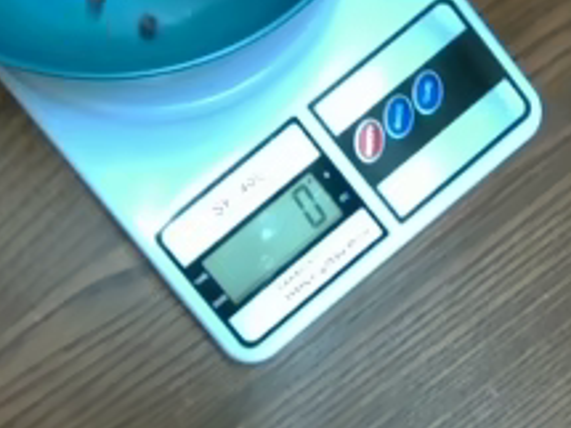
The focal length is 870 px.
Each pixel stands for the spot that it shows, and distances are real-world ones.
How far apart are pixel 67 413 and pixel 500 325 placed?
0.169 m

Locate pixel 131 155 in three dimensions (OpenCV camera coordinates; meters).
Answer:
(-0.056, -0.021, 0.310)

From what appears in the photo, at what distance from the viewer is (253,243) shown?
1.030ft

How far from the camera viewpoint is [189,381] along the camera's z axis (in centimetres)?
32.3

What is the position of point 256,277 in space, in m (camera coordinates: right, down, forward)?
(-0.011, 0.024, 0.314)

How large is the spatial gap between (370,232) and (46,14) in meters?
0.138

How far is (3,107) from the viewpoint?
0.332 meters

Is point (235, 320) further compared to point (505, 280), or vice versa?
point (505, 280)

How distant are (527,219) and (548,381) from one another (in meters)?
0.063

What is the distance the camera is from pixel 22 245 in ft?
1.065

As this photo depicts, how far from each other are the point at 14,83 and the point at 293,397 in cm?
15.5

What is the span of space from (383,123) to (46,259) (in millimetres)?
137

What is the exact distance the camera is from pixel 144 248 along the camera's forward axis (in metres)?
0.308

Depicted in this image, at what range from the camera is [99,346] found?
32.2cm

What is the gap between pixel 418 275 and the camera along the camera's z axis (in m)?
0.337

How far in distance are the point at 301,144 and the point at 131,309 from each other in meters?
0.089

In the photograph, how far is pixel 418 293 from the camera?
0.336 meters

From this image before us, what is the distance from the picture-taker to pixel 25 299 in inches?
12.67

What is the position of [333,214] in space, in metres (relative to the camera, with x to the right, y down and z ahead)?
(0.017, 0.000, 0.320)
